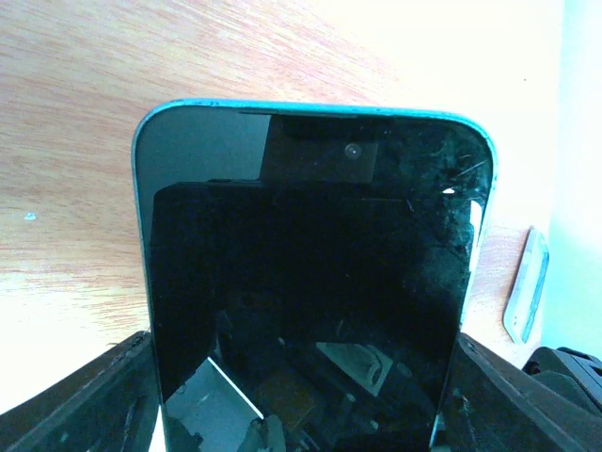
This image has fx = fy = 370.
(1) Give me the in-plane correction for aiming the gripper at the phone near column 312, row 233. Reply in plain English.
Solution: Relative to where the gripper currently aims, the phone near column 312, row 233 lies 0.003 metres to the right and 0.035 metres up.
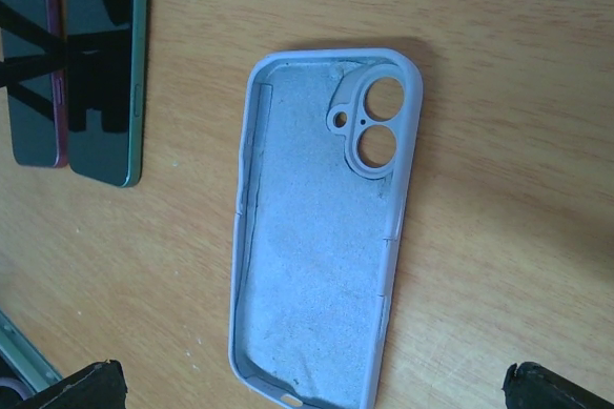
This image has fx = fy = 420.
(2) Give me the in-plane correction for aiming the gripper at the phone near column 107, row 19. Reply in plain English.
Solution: Relative to where the gripper currently aims, the phone near column 107, row 19 lies 0.116 metres to the left and 0.082 metres up.
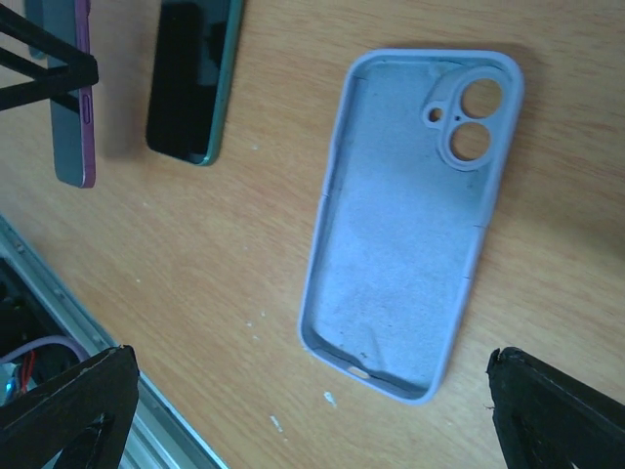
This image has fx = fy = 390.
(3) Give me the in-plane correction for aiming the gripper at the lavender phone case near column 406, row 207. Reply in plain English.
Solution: Relative to where the gripper currently aims, the lavender phone case near column 406, row 207 lies 0.042 metres to the right and 0.006 metres up.
